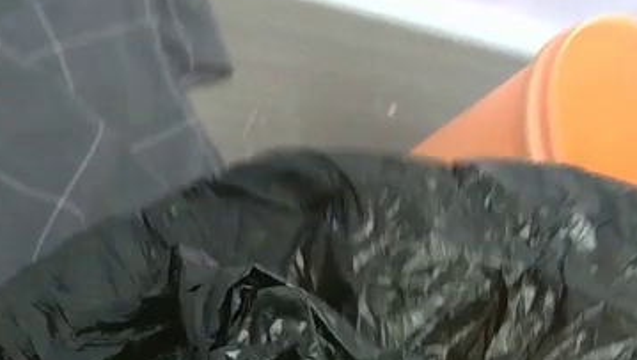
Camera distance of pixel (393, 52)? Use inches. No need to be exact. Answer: 31
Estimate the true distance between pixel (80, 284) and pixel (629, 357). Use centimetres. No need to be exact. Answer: 14
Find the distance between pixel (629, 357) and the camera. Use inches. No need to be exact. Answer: 8
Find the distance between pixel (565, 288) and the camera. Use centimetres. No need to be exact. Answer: 20
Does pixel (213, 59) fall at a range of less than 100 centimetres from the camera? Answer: Yes.
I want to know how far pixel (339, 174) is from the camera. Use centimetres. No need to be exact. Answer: 19
